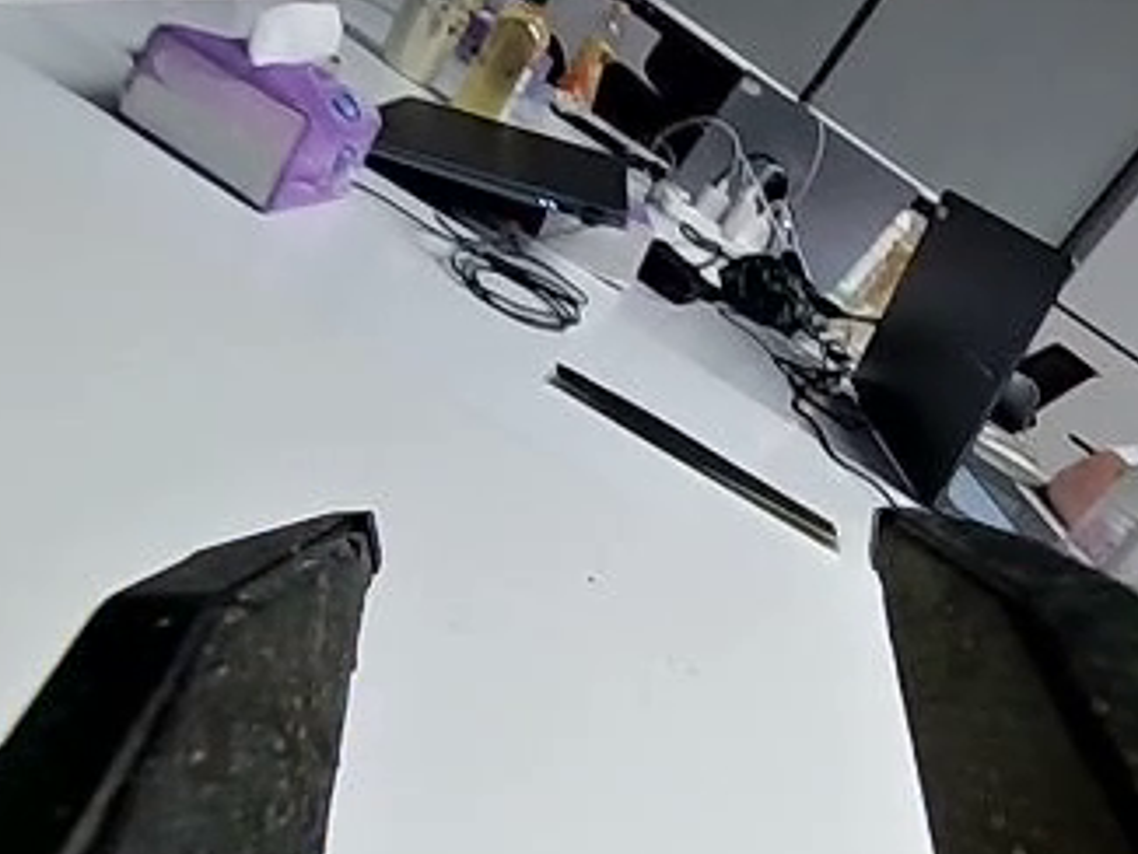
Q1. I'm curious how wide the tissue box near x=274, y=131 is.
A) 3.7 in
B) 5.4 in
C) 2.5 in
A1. C

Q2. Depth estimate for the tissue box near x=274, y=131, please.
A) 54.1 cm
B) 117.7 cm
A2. A

